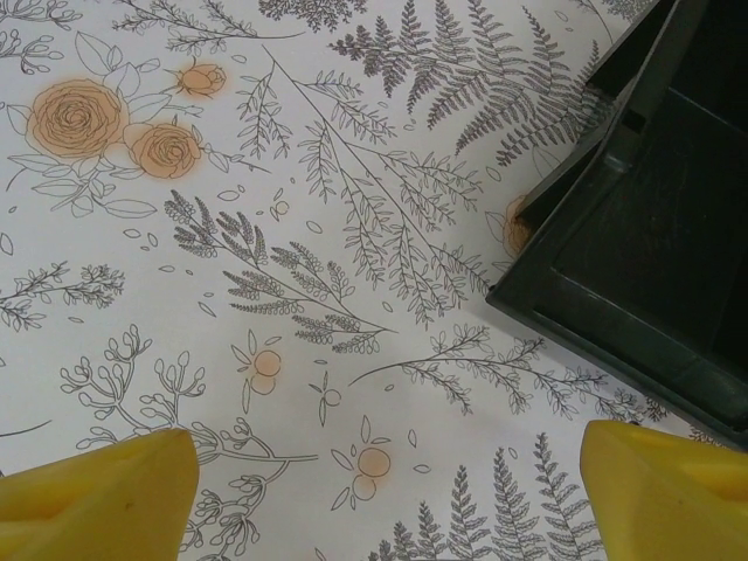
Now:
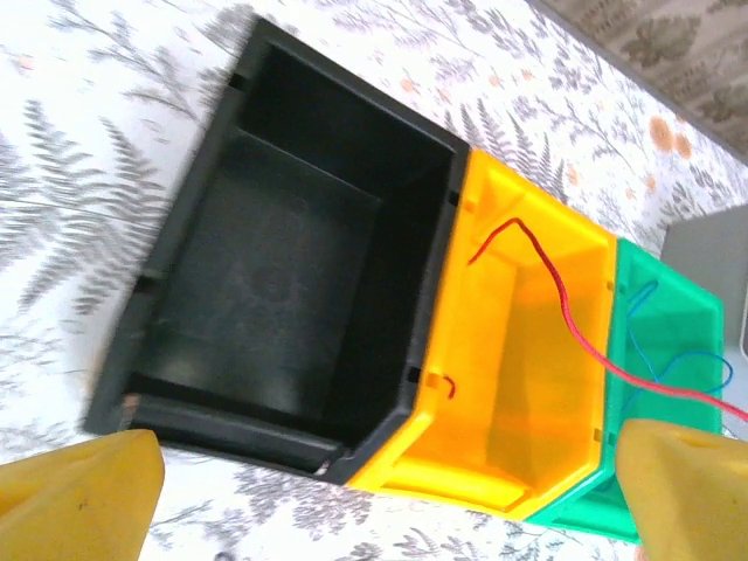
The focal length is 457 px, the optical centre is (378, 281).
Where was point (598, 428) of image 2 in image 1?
out of view
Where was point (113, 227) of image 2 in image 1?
[528, 96]
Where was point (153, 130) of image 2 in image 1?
[561, 19]
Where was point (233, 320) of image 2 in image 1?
[632, 197]
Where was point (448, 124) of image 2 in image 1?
out of view
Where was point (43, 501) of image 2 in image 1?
on the gripper
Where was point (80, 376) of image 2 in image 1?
[497, 218]
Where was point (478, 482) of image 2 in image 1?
out of view
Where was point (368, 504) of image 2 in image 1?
out of view
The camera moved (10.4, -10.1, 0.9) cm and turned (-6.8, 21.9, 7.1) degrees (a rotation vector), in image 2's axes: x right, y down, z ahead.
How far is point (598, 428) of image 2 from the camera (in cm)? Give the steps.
In image 1: out of view, so can't triangulate
Estimated depth ~ 24.7 cm
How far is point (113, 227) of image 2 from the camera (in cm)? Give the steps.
In image 1: (528, 96)
Lens distortion: small
Corrected for the turn = (528, 96) rotated by (6.8, -21.9, -7.1) degrees = (324, 31)
Shift in x = 324 - 113 = 211 px
Pixels from centre = 324 - 378 = -54 px
Depth = (focal length * move right - pixels from centre * move ahead) / shift = (457 * 10.4 - (-54) * 0.9) / 211 = (4752.8 - (-48.6)) / 211 = 4801.4 / 211 = 22.8 cm
